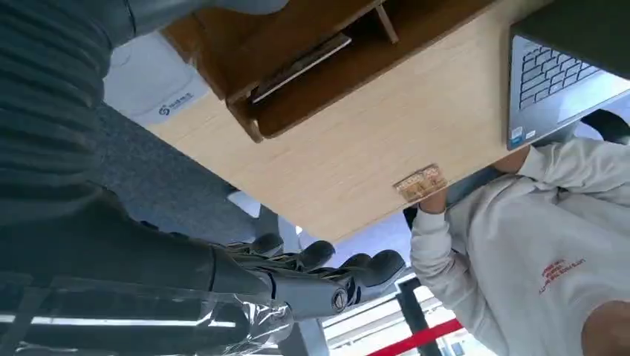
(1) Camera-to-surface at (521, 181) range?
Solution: That's 80.6 centimeters.
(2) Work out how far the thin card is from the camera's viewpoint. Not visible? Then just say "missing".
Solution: 17.5 centimeters, roughly.
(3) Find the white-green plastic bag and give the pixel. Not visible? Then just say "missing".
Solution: missing
